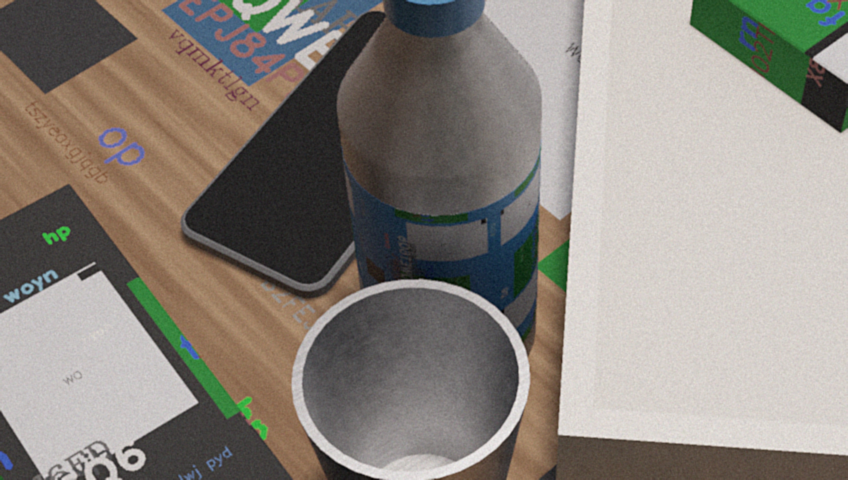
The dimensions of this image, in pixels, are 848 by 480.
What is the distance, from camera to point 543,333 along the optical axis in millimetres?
568

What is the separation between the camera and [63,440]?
46.8 cm

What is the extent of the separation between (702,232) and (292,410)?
0.174 metres

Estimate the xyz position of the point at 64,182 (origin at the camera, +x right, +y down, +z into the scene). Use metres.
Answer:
(-0.149, -0.024, 0.625)

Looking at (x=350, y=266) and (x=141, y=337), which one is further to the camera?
(x=350, y=266)

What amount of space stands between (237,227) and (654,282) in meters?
0.164

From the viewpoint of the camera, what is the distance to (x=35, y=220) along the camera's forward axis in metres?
0.523

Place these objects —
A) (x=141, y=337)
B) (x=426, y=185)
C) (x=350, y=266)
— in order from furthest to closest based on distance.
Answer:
(x=350, y=266)
(x=141, y=337)
(x=426, y=185)

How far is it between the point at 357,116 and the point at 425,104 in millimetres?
26

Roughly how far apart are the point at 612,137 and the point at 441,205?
177 millimetres

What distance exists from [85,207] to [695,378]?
0.226m

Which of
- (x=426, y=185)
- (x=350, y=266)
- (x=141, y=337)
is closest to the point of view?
(x=426, y=185)

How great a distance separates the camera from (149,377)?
0.481 metres

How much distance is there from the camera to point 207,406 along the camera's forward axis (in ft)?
1.553

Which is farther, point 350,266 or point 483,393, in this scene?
point 350,266

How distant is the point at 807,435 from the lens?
1.481 ft

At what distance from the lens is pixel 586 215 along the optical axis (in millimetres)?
506

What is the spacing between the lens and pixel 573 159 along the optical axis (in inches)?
24.42

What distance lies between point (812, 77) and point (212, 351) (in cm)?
26.4

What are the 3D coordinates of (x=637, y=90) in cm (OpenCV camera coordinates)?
(9.0, -6.3, 63.8)

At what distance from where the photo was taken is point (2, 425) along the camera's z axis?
1.550 feet

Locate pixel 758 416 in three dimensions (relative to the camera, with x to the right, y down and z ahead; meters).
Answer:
(0.119, 0.063, 0.539)
